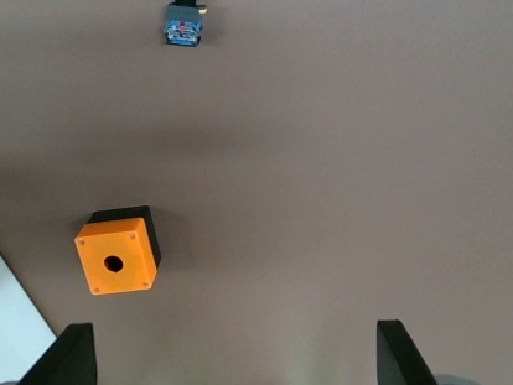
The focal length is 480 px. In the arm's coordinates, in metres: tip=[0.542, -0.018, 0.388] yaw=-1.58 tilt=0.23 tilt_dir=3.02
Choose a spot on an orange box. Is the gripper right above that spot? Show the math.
Orange box: pixel (118, 246)
Where the gripper would land: (263, 90)
Error right in the image ≈ -0.163 m
Error up in the image ≈ -0.164 m
Image right, in the arm's axes = (cos(yaw), sin(yaw)) = (cos(-1.58), sin(-1.58)) = (-0.009, -1.000)
Image up, in the arm's axes = (-sin(yaw), cos(yaw)) = (1.000, -0.009)
Move = error right × image right + error up × image up = -0.163 × (-0.009, -1.000) + (-0.164) × (1.000, -0.009) = (-0.163, 0.164) m
Target = tip + move = (0.542, -0.018) + (-0.163, 0.164) = (0.379, 0.146) m
Length of the move = √((-0.163)² + 0.164²) = 0.231 m
Lined up (within 0.02 m)? 0.231 ≥ 0.02, so no
